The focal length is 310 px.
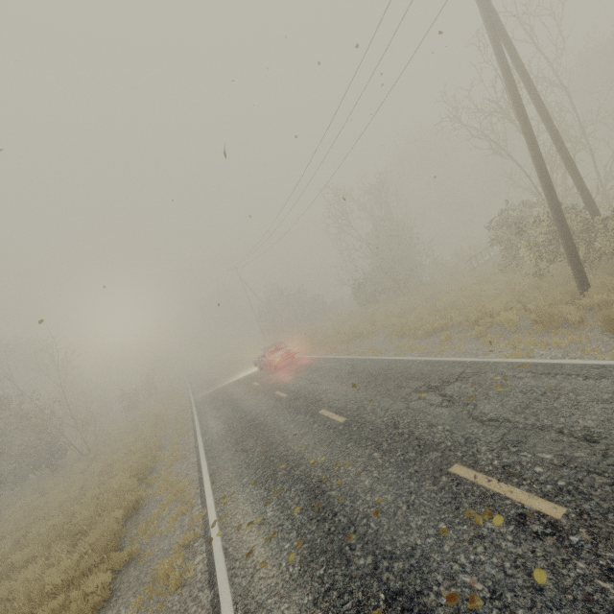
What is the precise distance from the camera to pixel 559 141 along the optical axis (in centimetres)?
1018

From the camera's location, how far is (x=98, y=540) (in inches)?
299

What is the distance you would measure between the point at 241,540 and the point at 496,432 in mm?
4763

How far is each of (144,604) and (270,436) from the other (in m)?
4.49

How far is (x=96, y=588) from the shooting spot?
5887 millimetres

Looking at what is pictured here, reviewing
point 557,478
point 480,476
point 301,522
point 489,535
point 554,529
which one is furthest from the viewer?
point 301,522

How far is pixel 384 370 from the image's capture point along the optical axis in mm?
10305

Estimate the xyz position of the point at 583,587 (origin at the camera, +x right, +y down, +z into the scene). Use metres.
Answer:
(2.40, 2.44, 2.67)

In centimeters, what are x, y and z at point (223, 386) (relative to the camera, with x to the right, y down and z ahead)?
(-617, 581, 2255)

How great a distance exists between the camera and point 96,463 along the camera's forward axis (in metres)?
16.2

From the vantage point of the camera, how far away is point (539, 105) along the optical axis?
1004 centimetres

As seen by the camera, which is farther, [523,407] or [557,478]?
[523,407]

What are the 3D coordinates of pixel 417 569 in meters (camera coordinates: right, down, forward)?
(1.25, 2.97, 3.48)

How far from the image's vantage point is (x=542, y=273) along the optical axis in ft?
40.5

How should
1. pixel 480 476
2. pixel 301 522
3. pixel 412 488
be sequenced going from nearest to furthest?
pixel 480 476 → pixel 412 488 → pixel 301 522

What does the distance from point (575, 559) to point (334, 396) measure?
7.25m

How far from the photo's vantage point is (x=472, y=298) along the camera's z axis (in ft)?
45.7

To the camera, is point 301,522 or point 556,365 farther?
point 556,365

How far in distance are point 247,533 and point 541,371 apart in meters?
6.48

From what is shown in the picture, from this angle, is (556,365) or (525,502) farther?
(556,365)
